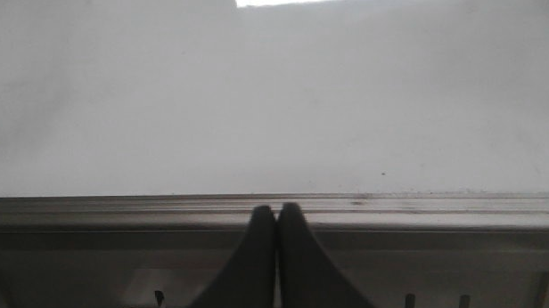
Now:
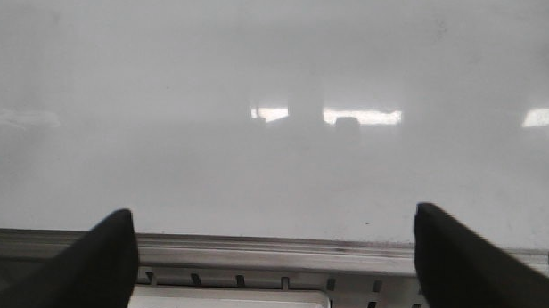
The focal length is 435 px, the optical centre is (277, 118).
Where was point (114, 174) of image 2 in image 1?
[129, 137]
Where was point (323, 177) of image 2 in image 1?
[335, 128]
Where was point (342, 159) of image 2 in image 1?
[353, 109]
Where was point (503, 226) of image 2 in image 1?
[529, 169]
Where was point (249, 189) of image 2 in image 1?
[261, 144]
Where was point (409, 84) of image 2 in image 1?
[413, 34]
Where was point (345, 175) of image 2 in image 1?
[357, 125]
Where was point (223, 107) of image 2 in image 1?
[235, 66]
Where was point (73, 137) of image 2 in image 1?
[93, 103]
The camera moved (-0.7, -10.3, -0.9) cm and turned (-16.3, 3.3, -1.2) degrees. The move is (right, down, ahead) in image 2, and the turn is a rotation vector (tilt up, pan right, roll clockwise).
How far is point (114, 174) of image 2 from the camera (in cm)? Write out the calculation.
In image 1: (129, 137)
Lens distortion: small
With the camera's turn undone = (129, 137) rotated by (16.3, -3.3, 1.2) degrees = (96, 7)
Disparity in y = 7 - 174 = -167 px
Pixels from centre = 7 - 118 = -111 px
Depth = (focal length × move down - pixels from centre × move ahead) / disparity = (435 × (-10.3) - (-111) × (-0.9)) / (-167) = (-4480.5 - 99.9) / (-167) = -4580.4 / (-167) = 27.4 cm
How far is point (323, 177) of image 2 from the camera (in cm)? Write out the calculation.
In image 1: (335, 128)
Lens distortion: small
With the camera's turn undone = (335, 128) rotated by (16.3, -3.3, 1.2) degrees = (312, 3)
Disparity in y = 3 - 177 = -174 px
Pixels from centre = 3 - 118 = -115 px
Depth = (focal length × move down - pixels from centre × move ahead) / disparity = (435 × (-10.3) - (-115) × (-0.9)) / (-174) = (-4480.5 - 103.5) / (-174) = -4584 / (-174) = 26.3 cm
